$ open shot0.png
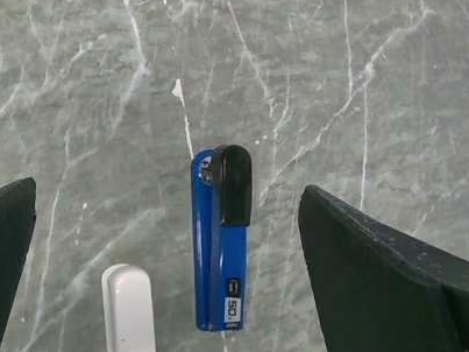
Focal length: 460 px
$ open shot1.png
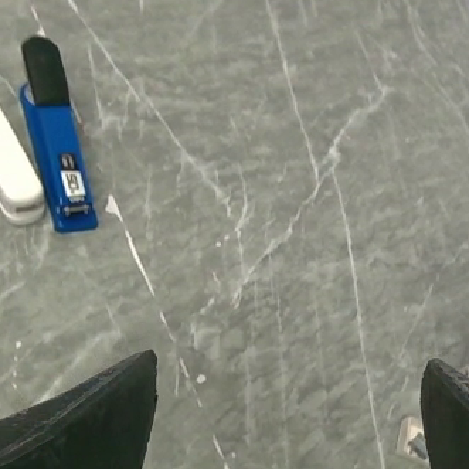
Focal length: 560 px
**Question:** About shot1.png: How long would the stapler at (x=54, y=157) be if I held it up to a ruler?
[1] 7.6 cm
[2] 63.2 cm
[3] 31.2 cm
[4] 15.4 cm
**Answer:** 4

